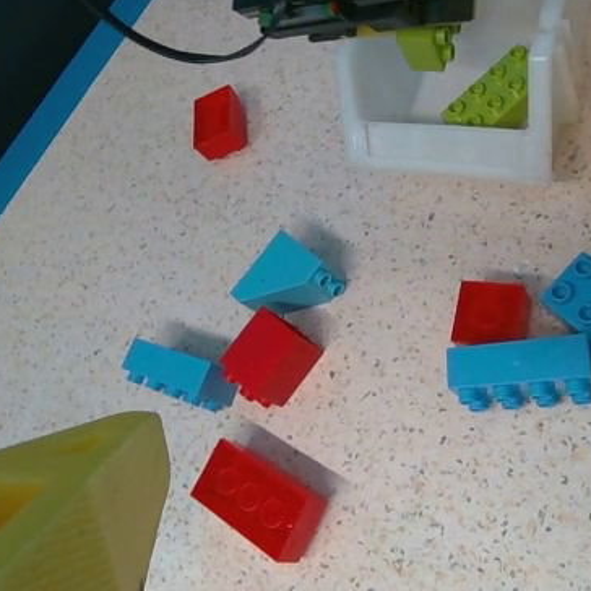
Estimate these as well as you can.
Which way could the red cube at pixel column 494, row 310 slide in the image and risk hitting the red lego at pixel column 257, row 497, left or right?
left
If a hook dragged the red cube at pixel column 494, row 310 horizontally until it reached the nearer side edge of the picture, would it move left or right?
right
